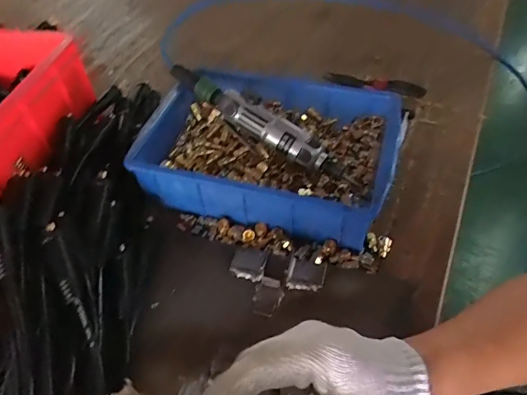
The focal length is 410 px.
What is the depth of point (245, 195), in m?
0.479
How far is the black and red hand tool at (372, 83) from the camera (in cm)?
65.3
